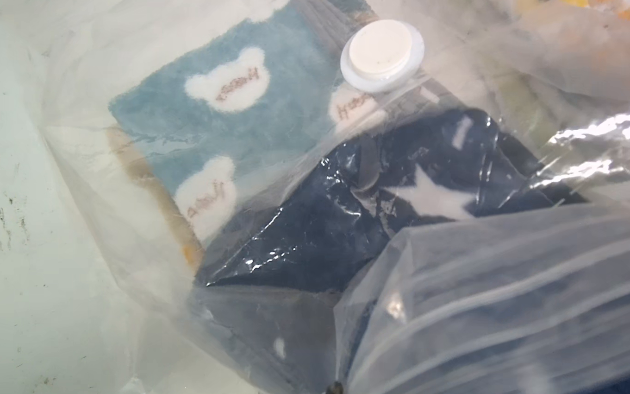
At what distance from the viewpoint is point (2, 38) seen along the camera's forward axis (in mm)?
405

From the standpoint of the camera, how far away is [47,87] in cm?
37.1

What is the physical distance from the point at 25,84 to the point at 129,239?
21.4cm

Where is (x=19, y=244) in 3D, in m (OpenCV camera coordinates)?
(-0.268, 0.043, 0.317)

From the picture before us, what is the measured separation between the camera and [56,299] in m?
0.295

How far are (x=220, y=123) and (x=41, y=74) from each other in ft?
0.824

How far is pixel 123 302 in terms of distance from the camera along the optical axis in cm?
28.5

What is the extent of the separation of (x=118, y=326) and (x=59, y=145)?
0.183 meters

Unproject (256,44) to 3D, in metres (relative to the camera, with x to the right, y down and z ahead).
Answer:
(-0.044, -0.111, 0.262)

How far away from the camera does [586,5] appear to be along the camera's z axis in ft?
0.716

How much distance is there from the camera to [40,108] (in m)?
0.363

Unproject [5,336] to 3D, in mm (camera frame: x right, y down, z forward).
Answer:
(-263, 114, 292)

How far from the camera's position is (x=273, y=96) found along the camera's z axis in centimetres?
24.7

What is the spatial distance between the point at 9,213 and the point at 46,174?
0.150 feet

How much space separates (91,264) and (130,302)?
0.170ft

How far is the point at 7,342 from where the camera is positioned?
11.43 inches

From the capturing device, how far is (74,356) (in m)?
0.278
